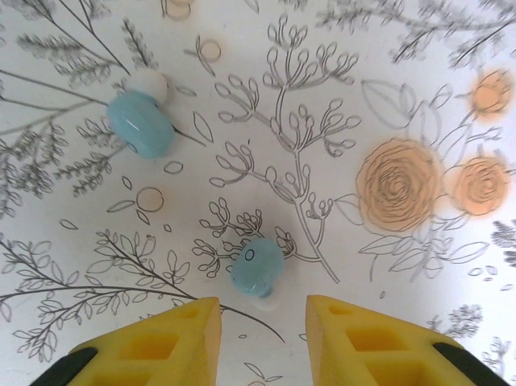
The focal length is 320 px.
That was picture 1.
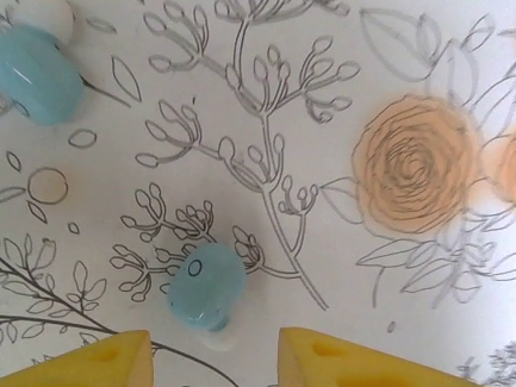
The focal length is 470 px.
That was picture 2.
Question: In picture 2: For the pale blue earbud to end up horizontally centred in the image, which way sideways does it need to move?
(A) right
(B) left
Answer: A

